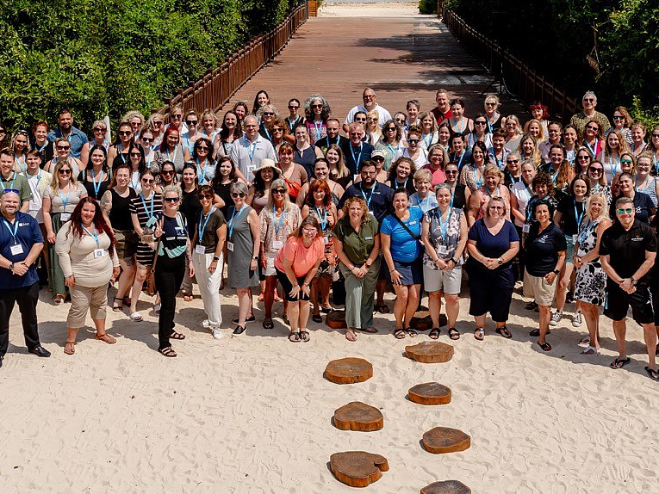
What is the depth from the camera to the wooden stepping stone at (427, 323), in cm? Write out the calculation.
Edges: (410, 323), (447, 321)
True span across the line of sight ~ 38.9 cm
Span in the image = sqrt((447 - 410)**2 + (323 - 321)**2) = 37 px
Focal length ~ 930 px
Depth = focal length * true span / span in the image = 930 * 38.9 / 37 = 977.8 cm
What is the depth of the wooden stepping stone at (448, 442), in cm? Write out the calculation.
Edges: (420, 440), (470, 440)
True span across the line of sight ~ 40.6 cm
Span in the image = 470 - 420 = 50 px
Depth = focal length * true span / span in the image = 930 * 40.6 / 50 = 755.2 cm
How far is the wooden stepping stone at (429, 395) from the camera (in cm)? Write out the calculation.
Edges: (407, 394), (452, 394)
True span across the line of sight ~ 39.9 cm
Span in the image = 452 - 407 = 45 px
Depth = focal length * true span / span in the image = 930 * 39.9 / 45 = 824.6 cm
